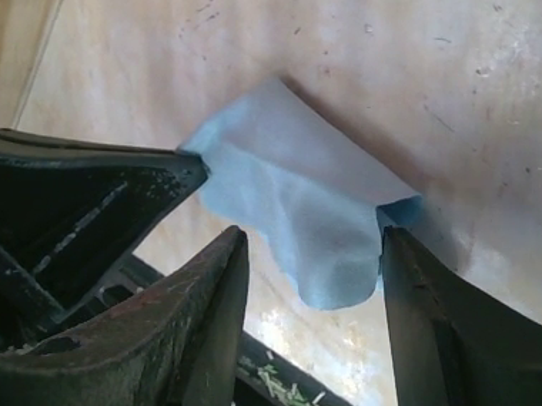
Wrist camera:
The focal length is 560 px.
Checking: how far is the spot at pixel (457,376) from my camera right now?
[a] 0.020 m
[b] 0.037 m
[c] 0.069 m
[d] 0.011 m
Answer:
c
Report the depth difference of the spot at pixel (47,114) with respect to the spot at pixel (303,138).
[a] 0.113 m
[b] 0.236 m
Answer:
b
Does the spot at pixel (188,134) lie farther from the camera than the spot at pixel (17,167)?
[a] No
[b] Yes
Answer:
b
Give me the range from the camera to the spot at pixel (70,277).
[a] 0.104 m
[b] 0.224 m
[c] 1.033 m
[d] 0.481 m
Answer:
b
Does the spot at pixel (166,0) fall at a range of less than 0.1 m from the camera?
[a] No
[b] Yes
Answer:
a
